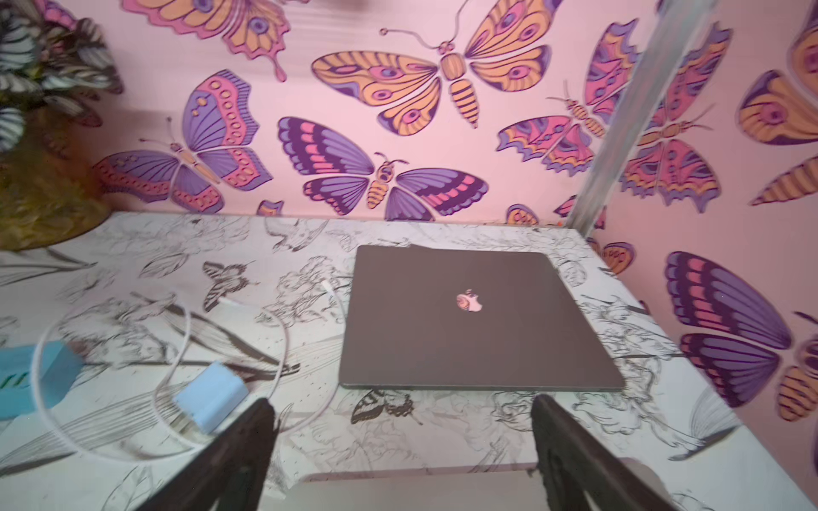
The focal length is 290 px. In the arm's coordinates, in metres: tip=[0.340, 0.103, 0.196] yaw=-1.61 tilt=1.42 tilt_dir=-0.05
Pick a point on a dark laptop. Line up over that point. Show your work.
Dark laptop: pixel (470, 320)
Going straight down, the gripper lands: below the picture
Offset right in the picture ≈ 0.089 m
Offset up in the picture ≈ 0.196 m
Picture right, in the arm's axes = (cos(yaw), sin(yaw)) = (cos(-1.61), sin(-1.61)) = (-0.039, -0.999)
Picture up, in the arm's axes = (-sin(yaw), cos(yaw)) = (0.999, -0.039)
Move = offset right × picture right + offset up × picture up = 0.089 × (-0.039, -0.999) + 0.196 × (0.999, -0.039) = (0.192, -0.097) m
Target = tip + move = (0.340, 0.103) + (0.192, -0.097) = (0.532, 0.006) m
Distance to move = √(0.192² + (-0.097)²) = 0.215 m
Lined up before moving (within 0.02 m)? 0.215 ≥ 0.02, so no
